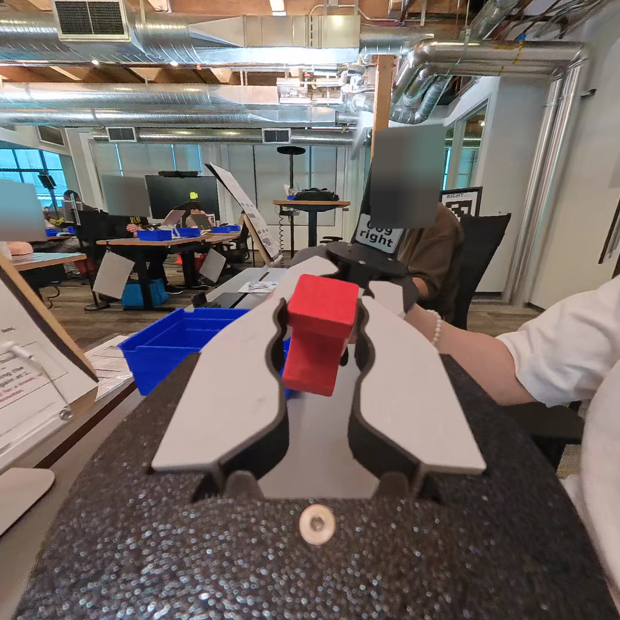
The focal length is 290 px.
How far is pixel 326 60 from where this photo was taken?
3267 mm

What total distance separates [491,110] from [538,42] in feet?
2.099

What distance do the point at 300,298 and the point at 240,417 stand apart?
7.2 cm

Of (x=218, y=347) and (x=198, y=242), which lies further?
(x=198, y=242)

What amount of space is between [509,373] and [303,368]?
37.8 centimetres

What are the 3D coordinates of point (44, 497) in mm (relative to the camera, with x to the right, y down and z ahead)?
(-302, 216, 332)

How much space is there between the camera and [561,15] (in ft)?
9.550

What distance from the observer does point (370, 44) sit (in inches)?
122.03

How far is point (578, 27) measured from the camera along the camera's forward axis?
3.023m

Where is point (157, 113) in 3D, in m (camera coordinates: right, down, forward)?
(-2.583, -3.318, 5.276)

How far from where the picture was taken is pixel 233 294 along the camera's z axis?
1.305 metres

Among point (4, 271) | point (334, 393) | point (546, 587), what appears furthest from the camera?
point (334, 393)

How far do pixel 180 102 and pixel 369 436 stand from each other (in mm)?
6353

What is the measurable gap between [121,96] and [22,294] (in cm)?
623.5

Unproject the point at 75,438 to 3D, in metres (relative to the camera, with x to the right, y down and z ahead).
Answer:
(-0.337, 0.187, 0.422)

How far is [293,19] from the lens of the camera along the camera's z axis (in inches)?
118.16

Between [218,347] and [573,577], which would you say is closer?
[573,577]

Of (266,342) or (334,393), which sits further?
(334,393)

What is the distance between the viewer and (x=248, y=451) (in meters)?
0.064

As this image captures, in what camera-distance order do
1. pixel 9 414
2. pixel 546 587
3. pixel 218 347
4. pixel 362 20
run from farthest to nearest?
pixel 362 20 > pixel 9 414 > pixel 218 347 > pixel 546 587

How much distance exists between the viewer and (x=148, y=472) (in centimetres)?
6.0

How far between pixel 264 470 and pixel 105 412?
53.4cm

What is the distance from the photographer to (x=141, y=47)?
10.403 feet
